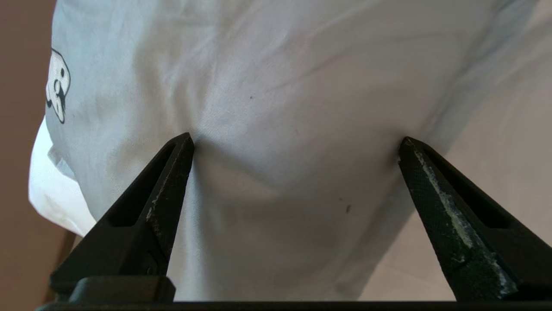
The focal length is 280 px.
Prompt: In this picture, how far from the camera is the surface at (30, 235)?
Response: 1.140 m

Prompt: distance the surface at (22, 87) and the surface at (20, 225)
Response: 0.541 m

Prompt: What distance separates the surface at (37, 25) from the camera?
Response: 1.019 m

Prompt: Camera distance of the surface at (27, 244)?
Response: 1.138 m

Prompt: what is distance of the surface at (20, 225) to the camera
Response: 1.100 m

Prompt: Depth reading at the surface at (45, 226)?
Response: 1.180 m

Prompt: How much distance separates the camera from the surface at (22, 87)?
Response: 1.015 m

